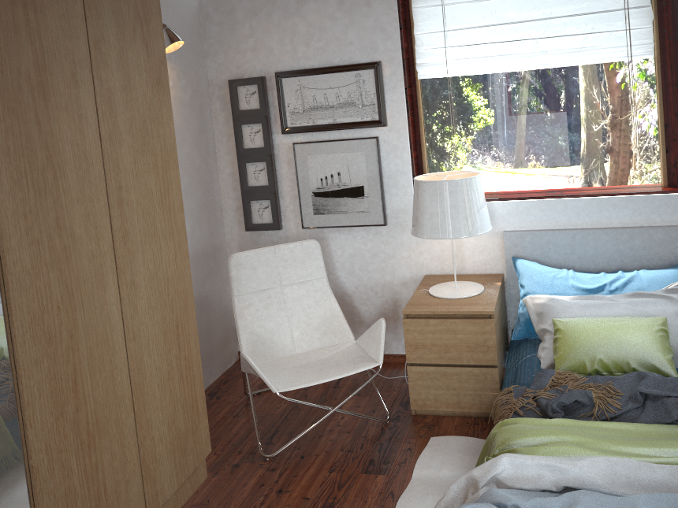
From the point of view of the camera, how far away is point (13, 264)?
1.83 metres

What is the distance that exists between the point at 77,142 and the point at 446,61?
2.20 m

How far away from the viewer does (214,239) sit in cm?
408

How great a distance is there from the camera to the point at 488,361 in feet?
10.6

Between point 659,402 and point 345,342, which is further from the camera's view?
point 345,342

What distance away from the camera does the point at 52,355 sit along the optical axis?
6.48 feet

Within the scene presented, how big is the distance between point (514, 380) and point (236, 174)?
1.98 meters

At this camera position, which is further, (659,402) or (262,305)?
(262,305)

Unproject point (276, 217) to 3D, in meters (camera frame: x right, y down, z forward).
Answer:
(-0.36, -0.21, 4.03)

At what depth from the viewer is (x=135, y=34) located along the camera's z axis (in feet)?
7.55

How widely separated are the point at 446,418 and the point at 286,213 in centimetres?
146

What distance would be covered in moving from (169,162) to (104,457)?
3.24 feet

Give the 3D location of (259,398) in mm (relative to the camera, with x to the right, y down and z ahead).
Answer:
(-416, 748, 3807)

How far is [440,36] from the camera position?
364 cm

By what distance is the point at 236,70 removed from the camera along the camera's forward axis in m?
3.93

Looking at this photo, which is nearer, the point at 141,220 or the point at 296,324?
the point at 141,220

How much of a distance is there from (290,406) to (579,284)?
1.57 metres

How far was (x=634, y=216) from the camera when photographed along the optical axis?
3481 millimetres

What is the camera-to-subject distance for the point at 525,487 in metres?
2.13

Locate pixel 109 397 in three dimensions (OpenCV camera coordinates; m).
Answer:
(-0.70, 0.43, 2.22)

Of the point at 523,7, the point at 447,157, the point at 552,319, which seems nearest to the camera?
the point at 552,319

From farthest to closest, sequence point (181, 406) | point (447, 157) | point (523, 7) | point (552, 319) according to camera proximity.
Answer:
point (447, 157), point (523, 7), point (552, 319), point (181, 406)

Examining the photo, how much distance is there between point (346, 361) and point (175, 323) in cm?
103
